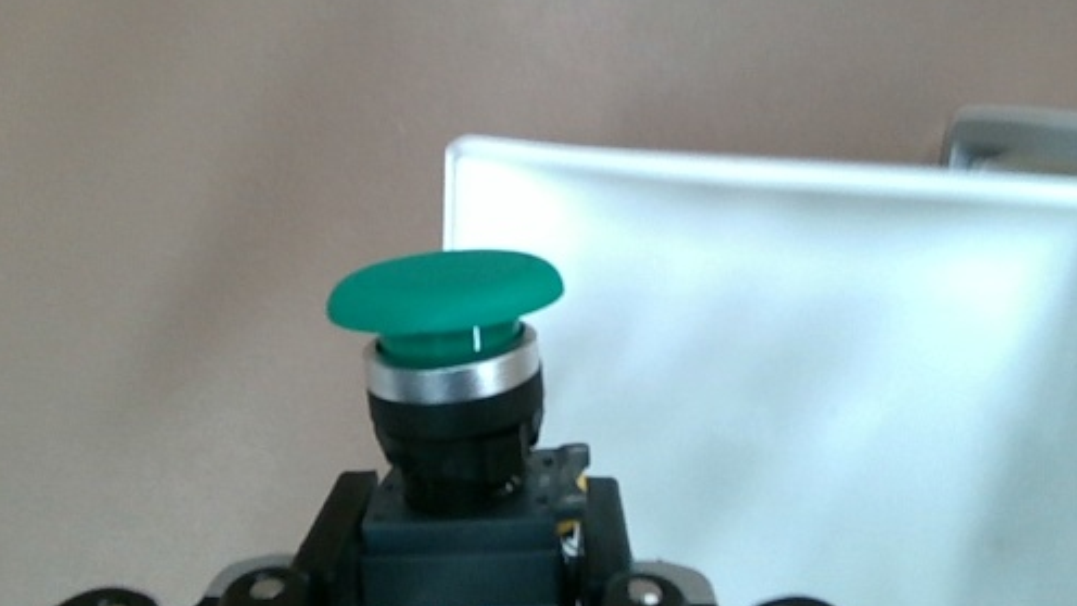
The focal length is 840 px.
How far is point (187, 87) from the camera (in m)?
0.366
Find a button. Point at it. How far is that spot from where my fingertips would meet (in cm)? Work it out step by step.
Where the fingertips would meet: at (482, 526), depth ≈ 16.4 cm
Button: at (446, 294), depth ≈ 13.2 cm
Forward = object depth - fingertip depth = 13.2 - 16.4 = -3.2 cm
Right of the fingertips ≈ -0.4 cm
Down from the fingertips ≈ -4.8 cm
Total distance = √(forward² + right² + down²) = √((-3.2)² + (-0.4)² + (-4.8)²) = 5.8 cm
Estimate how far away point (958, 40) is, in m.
0.331
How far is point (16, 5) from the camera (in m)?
0.367
